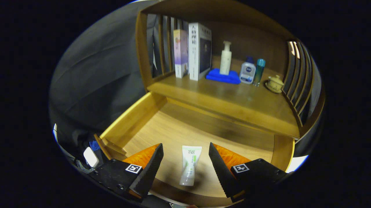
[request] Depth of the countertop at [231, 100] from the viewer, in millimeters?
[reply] 238 millimeters
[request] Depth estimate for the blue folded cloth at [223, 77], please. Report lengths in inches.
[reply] 13.0 inches
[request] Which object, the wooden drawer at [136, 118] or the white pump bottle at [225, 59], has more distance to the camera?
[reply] The white pump bottle
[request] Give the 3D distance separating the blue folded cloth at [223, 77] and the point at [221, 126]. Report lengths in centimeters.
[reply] 21.2 centimeters
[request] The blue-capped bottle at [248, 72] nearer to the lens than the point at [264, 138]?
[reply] No
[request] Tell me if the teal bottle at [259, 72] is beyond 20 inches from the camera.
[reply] No
